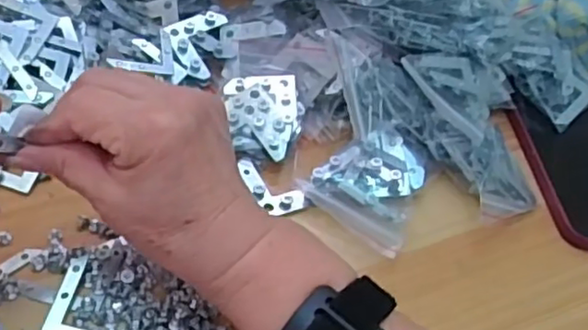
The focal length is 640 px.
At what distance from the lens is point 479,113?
415mm

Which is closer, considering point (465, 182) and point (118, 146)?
point (118, 146)

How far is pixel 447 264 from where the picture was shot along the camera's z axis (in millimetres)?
367

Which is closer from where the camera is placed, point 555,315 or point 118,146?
point 118,146

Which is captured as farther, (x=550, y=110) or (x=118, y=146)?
(x=550, y=110)

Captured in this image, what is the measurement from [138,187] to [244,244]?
0.050m

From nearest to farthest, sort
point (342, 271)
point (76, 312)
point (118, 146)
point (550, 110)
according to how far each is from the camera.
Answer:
point (118, 146) < point (342, 271) < point (76, 312) < point (550, 110)

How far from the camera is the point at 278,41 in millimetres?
439

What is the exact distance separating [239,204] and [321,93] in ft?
0.526

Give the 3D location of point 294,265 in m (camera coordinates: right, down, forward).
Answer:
(0.000, 0.041, 0.267)

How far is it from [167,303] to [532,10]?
0.359m

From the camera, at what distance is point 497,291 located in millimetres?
361

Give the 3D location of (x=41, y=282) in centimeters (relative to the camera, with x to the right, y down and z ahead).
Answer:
(-12.4, 5.8, 31.6)

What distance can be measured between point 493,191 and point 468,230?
33 millimetres

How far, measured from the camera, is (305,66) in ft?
1.402

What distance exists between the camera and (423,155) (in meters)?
0.408

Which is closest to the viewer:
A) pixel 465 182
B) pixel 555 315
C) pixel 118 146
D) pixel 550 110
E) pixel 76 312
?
pixel 118 146

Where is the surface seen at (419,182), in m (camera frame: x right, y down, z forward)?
(0.076, 0.010, 0.388)

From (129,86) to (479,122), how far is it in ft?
0.781

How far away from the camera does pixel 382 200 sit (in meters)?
0.374

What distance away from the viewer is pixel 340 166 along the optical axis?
37.8cm

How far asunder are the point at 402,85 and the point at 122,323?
22.0 centimetres

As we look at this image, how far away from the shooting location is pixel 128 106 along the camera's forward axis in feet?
0.845
